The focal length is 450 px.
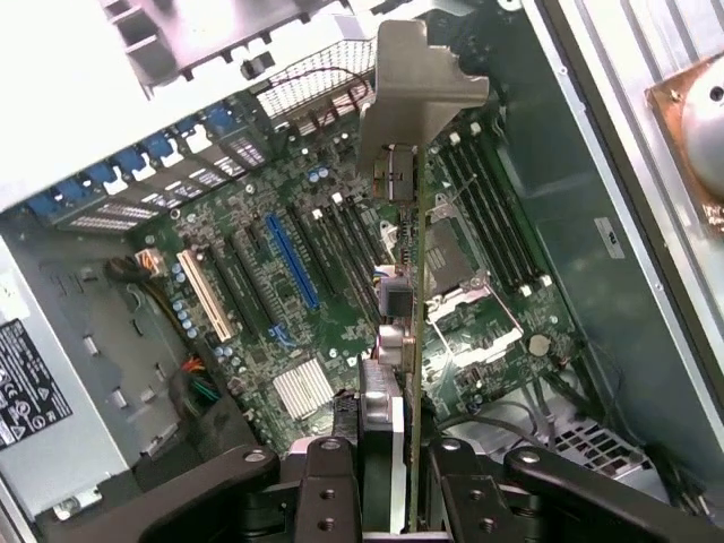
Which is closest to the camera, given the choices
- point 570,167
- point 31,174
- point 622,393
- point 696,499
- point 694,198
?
point 31,174

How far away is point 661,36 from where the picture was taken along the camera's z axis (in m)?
0.416

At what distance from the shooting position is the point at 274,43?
0.799ft

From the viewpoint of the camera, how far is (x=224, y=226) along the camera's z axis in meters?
0.396

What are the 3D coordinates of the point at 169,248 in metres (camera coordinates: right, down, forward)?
(-0.171, -0.025, 0.396)

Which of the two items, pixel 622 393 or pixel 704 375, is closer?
pixel 704 375

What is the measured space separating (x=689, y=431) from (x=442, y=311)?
0.633 ft

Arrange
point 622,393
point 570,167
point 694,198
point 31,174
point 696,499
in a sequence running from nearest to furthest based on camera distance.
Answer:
point 31,174 < point 570,167 < point 696,499 < point 622,393 < point 694,198

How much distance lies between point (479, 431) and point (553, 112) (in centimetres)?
28.6

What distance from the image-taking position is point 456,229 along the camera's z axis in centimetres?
40.0

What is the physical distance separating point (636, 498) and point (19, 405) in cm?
30.4

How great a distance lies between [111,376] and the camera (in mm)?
284

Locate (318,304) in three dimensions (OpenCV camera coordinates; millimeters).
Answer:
(-38, 25, 397)

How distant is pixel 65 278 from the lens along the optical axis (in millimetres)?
286

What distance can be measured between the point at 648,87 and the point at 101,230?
50.3 cm

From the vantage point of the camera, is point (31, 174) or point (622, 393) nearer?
point (31, 174)

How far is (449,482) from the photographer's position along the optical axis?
0.088 meters

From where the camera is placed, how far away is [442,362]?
1.333 feet

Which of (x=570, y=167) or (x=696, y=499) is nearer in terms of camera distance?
(x=570, y=167)

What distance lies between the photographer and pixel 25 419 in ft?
0.835

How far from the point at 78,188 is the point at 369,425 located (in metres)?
0.253

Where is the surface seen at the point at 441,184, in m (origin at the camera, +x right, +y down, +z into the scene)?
(0.072, -0.082, 0.399)

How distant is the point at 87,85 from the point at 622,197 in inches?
17.58
